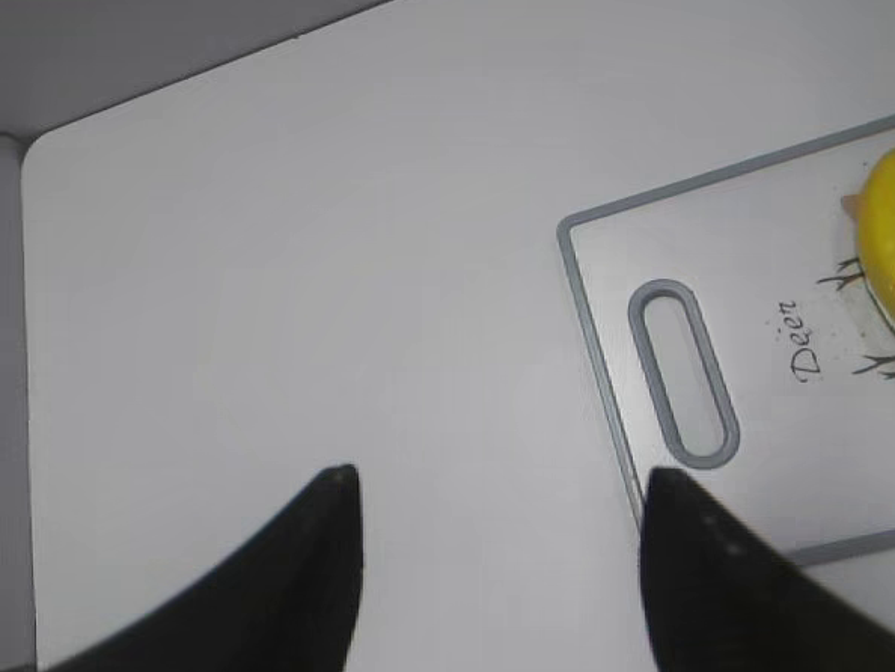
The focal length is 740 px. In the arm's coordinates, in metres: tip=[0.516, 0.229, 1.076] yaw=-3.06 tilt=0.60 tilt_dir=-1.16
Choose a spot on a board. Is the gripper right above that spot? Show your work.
Board: pixel (603, 365)
Where the gripper would land: (610, 495)
Error right in the image ~ -0.002 m
Error up in the image ~ 0.074 m
Image right, in the arm's axes = (cos(yaw), sin(yaw)) = (cos(-3.06), sin(-3.06)) = (-0.997, -0.082)
Image up, in the arm's axes = (-sin(yaw), cos(yaw)) = (0.082, -0.997)
Move = error right * image right + error up * image up = -0.002 * (-0.997, -0.082) + 0.074 * (0.082, -0.997) = (0.008, -0.074) m
Goal = tip + move = (0.516, 0.229) + (0.008, -0.074) = (0.524, 0.155) m
Length of the move = sqrt(0.008**2 + (-0.074)**2) = 0.074 m
Lined up (within 0.02 m)? 0.074 >= 0.02, so no
